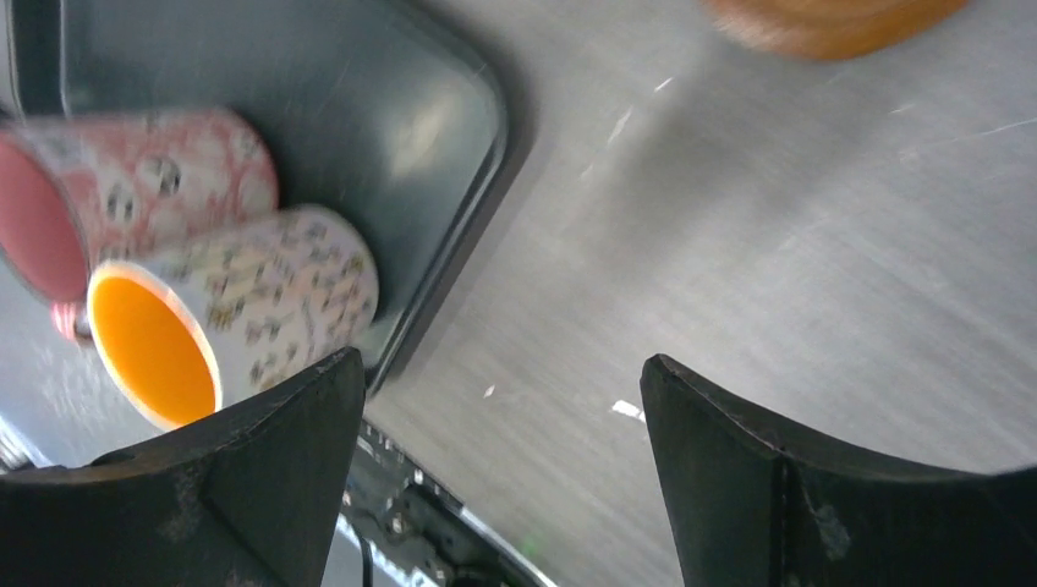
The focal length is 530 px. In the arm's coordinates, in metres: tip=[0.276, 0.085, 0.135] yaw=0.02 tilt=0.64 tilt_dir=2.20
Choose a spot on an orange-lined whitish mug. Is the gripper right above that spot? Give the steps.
Orange-lined whitish mug: pixel (218, 314)
Where the gripper would land: (605, 252)
Error right in the image ≈ -0.143 m
Error up in the image ≈ -0.017 m
Image right, in the arm's axes = (cos(yaw), sin(yaw)) = (cos(0.02), sin(0.02)) = (1.000, 0.020)
Image up, in the arm's axes = (-sin(yaw), cos(yaw)) = (-0.020, 1.000)
Move = error right × image right + error up × image up = -0.143 × (1.000, 0.020) + (-0.017) × (-0.020, 1.000) = (-0.143, -0.020) m
Goal = tip + move = (0.276, 0.085) + (-0.143, -0.020) = (0.133, 0.065) m
Distance to move = √((-0.143)² + (-0.020)²) = 0.144 m
Lined up (within 0.02 m)? 0.144 ≥ 0.02, so no
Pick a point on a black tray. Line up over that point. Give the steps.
Black tray: pixel (368, 98)
Where the gripper would land: (605, 252)
Error right in the image ≈ -0.132 m
Error up in the image ≈ 0.071 m
Image right, in the arm's axes = (cos(yaw), sin(yaw)) = (cos(0.02), sin(0.02)) = (1.000, 0.020)
Image up, in the arm's axes = (-sin(yaw), cos(yaw)) = (-0.020, 1.000)
Move = error right × image right + error up × image up = -0.132 × (1.000, 0.020) + 0.071 × (-0.020, 1.000) = (-0.133, 0.068) m
Goal = tip + move = (0.276, 0.085) + (-0.133, 0.068) = (0.143, 0.153) m
Distance to move = √((-0.133)² + 0.068²) = 0.149 m
Already lined up (within 0.02 m)? 0.149 ≥ 0.02, so no
